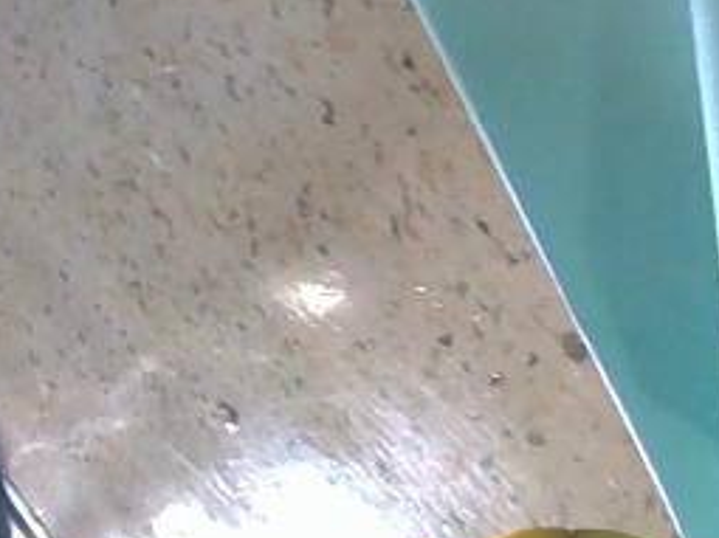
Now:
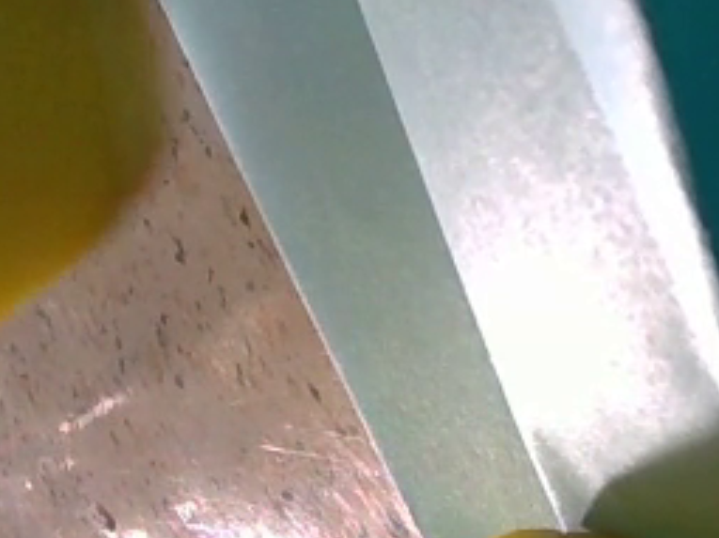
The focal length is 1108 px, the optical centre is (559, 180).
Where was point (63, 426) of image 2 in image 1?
[180, 327]
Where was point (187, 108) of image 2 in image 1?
out of view
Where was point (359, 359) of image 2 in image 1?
[538, 179]
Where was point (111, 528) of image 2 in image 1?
[233, 422]
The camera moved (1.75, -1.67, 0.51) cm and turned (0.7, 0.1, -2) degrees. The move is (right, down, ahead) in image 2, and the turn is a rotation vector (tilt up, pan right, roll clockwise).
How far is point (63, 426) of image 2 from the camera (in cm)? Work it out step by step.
Same point in image 1: (180, 327)
Lens distortion: small
With the camera's turn undone = (180, 327) rotated by (-0.7, -0.1, 2) degrees = (172, 327)
Parallax in x = 172 - 63 = 109 px
Pixels from centre = 172 - 559 = -387 px
Depth = (focal length * move right - pixels from centre * move ahead) / parallax = (1108 * 1.75 - (-387) * 0.51) / 109 = (1939 - (-197.37)) / 109 = 2136.37 / 109 = 19.6 cm
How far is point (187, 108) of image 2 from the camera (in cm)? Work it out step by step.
Same point in image 1: out of view, so can't triangulate
Depth by eye: about 12.5 cm
